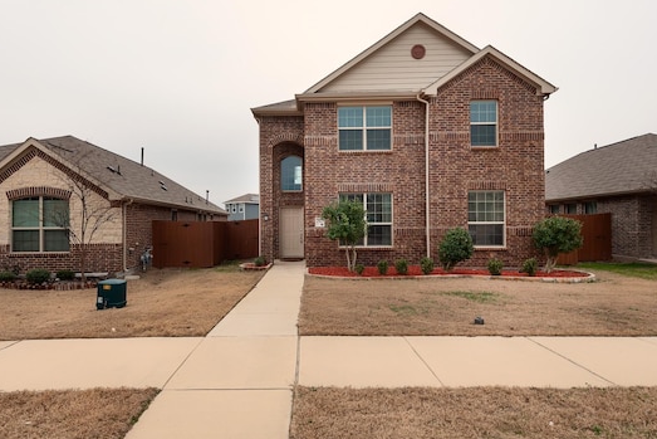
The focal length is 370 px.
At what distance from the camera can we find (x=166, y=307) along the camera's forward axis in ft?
26.2

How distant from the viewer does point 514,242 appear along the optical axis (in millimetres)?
14079

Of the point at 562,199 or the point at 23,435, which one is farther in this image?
the point at 562,199

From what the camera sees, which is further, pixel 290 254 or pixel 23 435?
pixel 290 254

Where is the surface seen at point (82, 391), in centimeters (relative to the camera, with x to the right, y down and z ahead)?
(-268, 187, 388)

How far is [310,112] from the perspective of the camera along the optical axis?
560 inches

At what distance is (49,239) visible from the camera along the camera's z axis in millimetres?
13330

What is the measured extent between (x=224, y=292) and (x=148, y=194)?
9.05 m

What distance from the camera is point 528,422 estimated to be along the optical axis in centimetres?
351

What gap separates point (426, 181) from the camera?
14130mm

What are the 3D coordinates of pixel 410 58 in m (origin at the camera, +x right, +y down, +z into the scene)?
(3.36, -6.68, 15.52)

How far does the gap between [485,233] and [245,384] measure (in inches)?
477

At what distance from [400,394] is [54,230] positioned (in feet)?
47.6

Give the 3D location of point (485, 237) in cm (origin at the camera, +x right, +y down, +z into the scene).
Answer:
(584, 65, 1417)

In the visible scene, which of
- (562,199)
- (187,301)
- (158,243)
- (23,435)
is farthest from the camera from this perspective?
(562,199)

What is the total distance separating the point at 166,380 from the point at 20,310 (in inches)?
257

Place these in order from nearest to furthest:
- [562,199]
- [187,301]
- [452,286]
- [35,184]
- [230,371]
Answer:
1. [230,371]
2. [187,301]
3. [452,286]
4. [35,184]
5. [562,199]

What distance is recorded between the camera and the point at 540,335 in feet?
20.5

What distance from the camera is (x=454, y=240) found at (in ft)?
41.9

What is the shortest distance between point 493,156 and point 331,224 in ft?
21.8

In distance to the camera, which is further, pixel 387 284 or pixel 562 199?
pixel 562 199

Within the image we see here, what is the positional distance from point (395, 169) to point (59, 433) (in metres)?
12.7

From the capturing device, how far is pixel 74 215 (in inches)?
519
